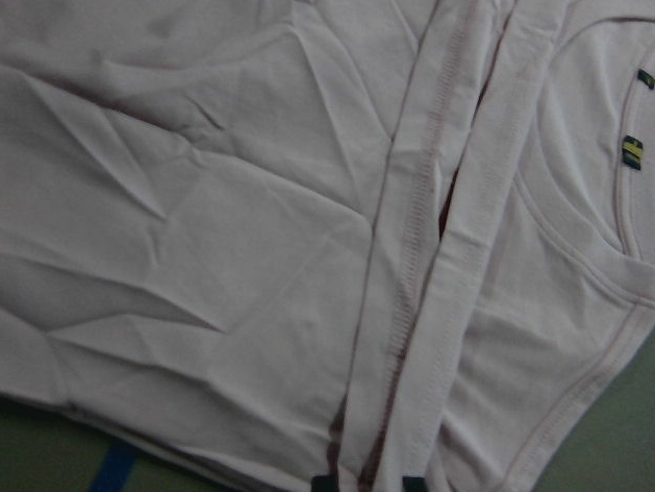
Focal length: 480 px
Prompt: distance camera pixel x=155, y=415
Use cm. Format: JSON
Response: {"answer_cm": 16.8}

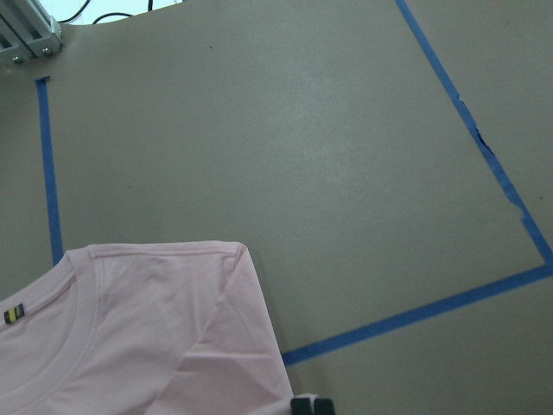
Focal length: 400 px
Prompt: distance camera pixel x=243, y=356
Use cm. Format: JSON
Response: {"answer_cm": 31.1}

